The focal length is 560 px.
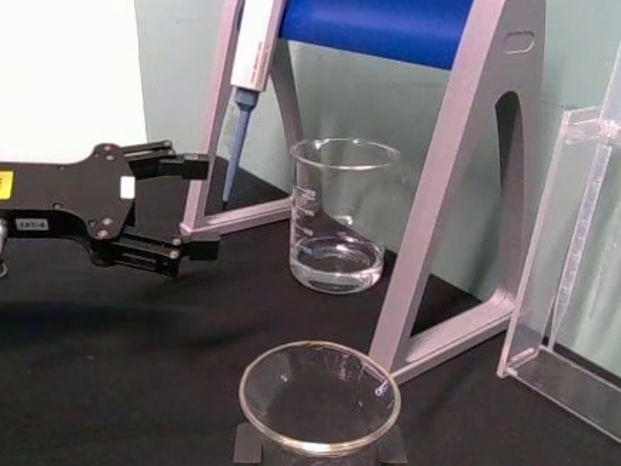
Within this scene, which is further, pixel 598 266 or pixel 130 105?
pixel 130 105

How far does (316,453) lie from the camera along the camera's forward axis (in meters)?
0.136

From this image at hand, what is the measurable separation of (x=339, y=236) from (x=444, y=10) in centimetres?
19.4

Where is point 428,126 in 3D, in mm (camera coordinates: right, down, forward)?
(104, -93, 506)

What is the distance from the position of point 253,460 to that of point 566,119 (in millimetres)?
272

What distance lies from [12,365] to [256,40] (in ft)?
1.003

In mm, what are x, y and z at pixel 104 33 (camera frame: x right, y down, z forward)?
(-337, -325, 924)

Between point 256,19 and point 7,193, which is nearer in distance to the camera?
point 7,193

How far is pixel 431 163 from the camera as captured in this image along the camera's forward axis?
34.4 centimetres

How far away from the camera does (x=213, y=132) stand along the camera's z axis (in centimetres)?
52.5

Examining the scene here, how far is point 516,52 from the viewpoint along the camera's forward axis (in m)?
0.332

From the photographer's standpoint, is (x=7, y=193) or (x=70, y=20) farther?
(x=70, y=20)

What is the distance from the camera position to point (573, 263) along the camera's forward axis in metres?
0.362

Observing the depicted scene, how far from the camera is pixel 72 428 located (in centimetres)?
32.6

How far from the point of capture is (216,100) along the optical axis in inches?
20.12

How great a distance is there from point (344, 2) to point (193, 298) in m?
0.257

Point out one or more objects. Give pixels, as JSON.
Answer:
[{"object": "beaker", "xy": [341, 213]}]

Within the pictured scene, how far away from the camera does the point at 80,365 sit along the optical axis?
381mm
